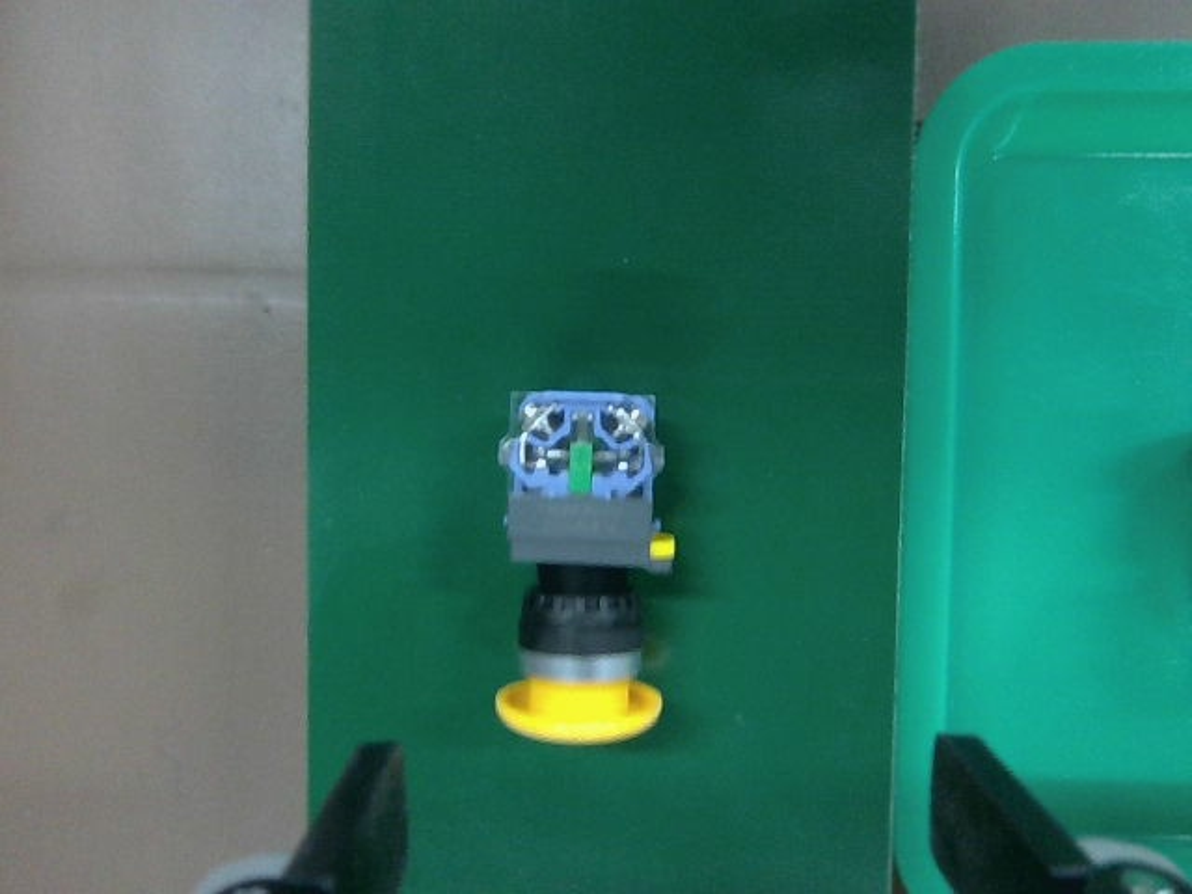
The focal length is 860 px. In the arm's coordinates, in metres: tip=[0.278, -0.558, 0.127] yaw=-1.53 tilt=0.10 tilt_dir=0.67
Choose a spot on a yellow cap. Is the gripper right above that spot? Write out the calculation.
Yellow cap: at (555, 712)
Spot straight below the gripper: (662, 691)
Error right in the image ~ -0.024 m
Error up in the image ~ 0.000 m
Image right, in the arm's axes = (cos(yaw), sin(yaw)) = (cos(-1.53), sin(-1.53)) = (0.041, -0.999)
Image up, in the arm's axes = (-sin(yaw), cos(yaw)) = (0.999, 0.041)
Move = error right * image right + error up * image up = -0.024 * (0.041, -0.999) + 0.000 * (0.999, 0.041) = (-0.001, 0.024) m
New position = tip + move = (0.278, -0.558) + (-0.001, 0.024) = (0.277, -0.534) m
Distance to move = sqrt((-0.001)**2 + 0.024**2) = 0.024 m
Lined up (within 0.02 m)? 0.024 >= 0.02, so no
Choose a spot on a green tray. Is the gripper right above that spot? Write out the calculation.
Green tray: at (1045, 623)
Spot straight below the gripper: (662, 691)
Error right in the image ~ 0.122 m
Error up in the image ~ 0.000 m
Image right, in the arm's axes = (cos(yaw), sin(yaw)) = (cos(-1.53), sin(-1.53)) = (0.041, -0.999)
Image up, in the arm's axes = (-sin(yaw), cos(yaw)) = (0.999, 0.041)
Move = error right * image right + error up * image up = 0.122 * (0.041, -0.999) + 0.000 * (0.999, 0.041) = (0.005, -0.122) m
New position = tip + move = (0.278, -0.558) + (0.005, -0.122) = (0.283, -0.680) m
Distance to move = sqrt(0.005**2 + (-0.122)**2) = 0.122 m
Lined up (within 0.02 m)? 0.122 >= 0.02, so no
